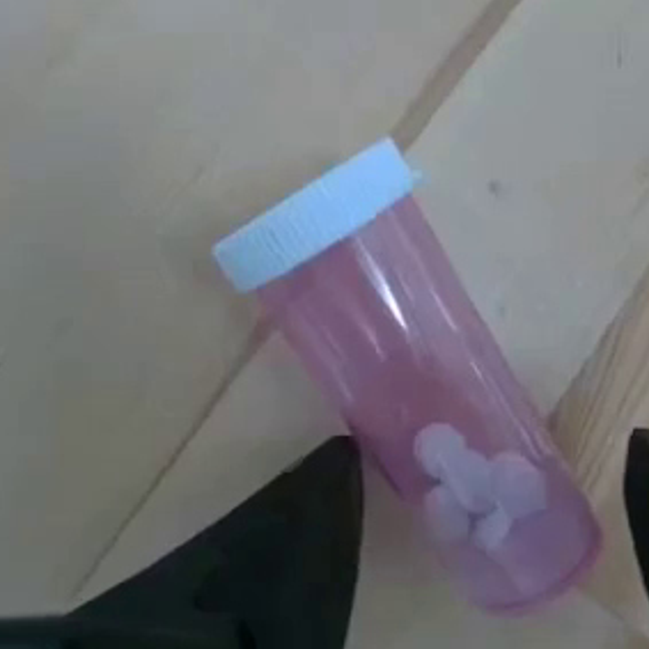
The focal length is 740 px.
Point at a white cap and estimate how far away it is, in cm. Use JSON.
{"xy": [310, 214], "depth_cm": 8.0}
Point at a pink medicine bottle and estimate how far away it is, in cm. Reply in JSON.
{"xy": [418, 409], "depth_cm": 9.6}
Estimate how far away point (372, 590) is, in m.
0.11
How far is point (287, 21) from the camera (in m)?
0.10
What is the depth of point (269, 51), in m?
0.10
